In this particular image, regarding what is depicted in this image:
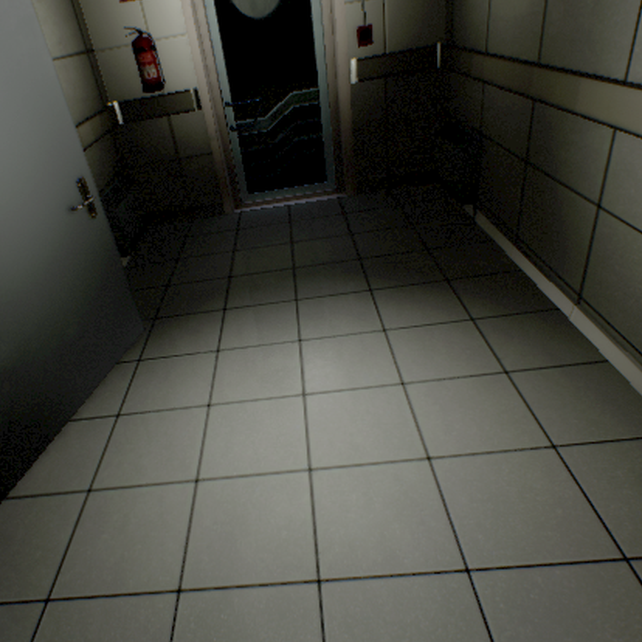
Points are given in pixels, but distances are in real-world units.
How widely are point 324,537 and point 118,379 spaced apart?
1.62 m

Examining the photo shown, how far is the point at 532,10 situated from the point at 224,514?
310 centimetres

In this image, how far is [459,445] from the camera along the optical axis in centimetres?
219

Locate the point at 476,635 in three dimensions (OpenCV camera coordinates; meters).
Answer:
(0.46, 0.96, 1.54)

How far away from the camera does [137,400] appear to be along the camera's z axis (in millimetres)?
2621

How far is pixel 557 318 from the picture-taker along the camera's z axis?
2.93 m

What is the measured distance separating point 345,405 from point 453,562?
0.89m

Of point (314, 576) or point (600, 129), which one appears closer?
point (314, 576)

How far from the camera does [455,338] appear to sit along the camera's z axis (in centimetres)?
285

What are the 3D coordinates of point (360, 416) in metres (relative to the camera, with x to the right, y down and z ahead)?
(0.17, 0.46, 2.39)

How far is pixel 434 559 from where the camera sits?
1756 mm

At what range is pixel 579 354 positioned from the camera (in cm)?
265

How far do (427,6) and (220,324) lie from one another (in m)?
3.24

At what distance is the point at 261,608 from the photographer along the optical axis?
1.63m

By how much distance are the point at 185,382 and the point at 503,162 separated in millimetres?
2587

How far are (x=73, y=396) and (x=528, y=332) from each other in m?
2.48

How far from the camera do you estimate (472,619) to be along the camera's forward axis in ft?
5.19

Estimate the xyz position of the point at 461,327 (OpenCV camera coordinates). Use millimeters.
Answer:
(774, 48, 2940)

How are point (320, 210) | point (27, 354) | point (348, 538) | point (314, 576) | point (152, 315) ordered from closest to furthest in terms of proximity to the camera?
point (314, 576)
point (348, 538)
point (27, 354)
point (152, 315)
point (320, 210)

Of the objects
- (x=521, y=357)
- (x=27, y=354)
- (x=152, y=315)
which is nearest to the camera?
(x=27, y=354)

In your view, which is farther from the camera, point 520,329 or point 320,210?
point 320,210

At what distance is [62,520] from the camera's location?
1976 millimetres
